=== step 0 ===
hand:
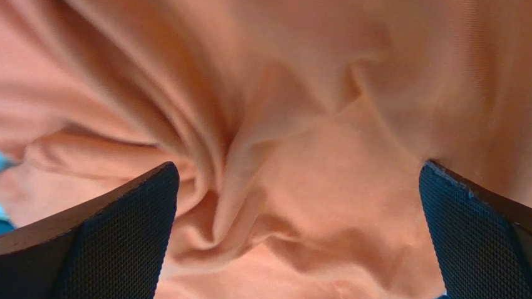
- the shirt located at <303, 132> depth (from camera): 6.1 inches
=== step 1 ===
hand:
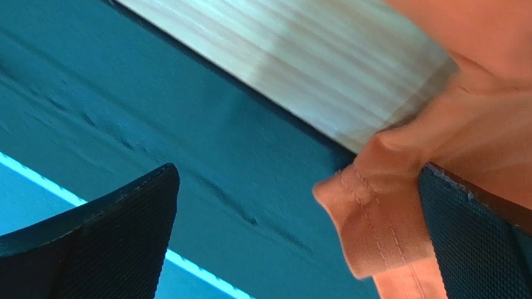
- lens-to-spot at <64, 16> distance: 6.1 inches
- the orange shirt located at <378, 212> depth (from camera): 6.0 inches
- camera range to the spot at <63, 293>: 3.3 inches
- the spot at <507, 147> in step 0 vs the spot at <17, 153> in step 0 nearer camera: the spot at <507, 147> in step 0
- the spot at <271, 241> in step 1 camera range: 7.7 inches
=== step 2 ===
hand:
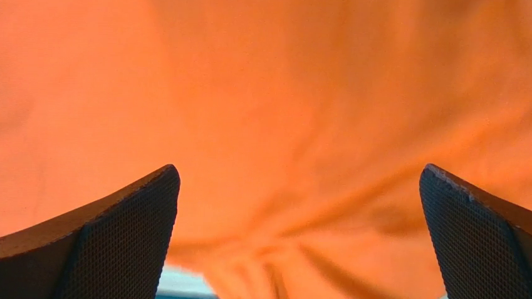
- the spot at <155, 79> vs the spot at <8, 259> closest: the spot at <8, 259>
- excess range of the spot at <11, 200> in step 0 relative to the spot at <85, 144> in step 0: 1.9 inches
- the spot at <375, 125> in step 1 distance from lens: 5.5 inches
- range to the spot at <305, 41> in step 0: 5.1 inches
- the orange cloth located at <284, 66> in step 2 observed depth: 8.0 inches
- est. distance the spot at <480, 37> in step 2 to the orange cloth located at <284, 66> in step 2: 3.7 inches
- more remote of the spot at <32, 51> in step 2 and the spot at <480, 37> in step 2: the spot at <32, 51> in step 2
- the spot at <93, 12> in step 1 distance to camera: 5.9 inches
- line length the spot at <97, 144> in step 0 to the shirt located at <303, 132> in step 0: 3.8 inches
